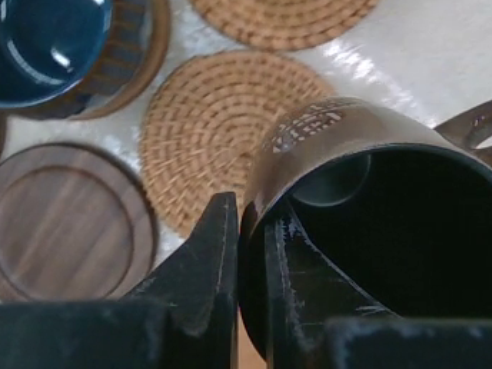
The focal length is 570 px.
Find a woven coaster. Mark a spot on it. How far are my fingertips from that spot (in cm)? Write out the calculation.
Where the fingertips would meet: pixel (253, 206), depth ≈ 14.9 cm
Woven coaster: pixel (210, 115), depth ≈ 25.7 cm
Ahead = object depth - fingertip depth = 25.7 - 14.9 = 10.8 cm
Right of the fingertips ≈ -2.0 cm
Down from the fingertips ≈ -2.9 cm
Distance = sqrt(ahead^2 + right^2 + down^2) = sqrt(10.8^2 + (-2.0)^2 + (-2.9)^2) = 11.4 cm
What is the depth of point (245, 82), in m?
0.26
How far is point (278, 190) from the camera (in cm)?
11.6
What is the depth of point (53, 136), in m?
0.27
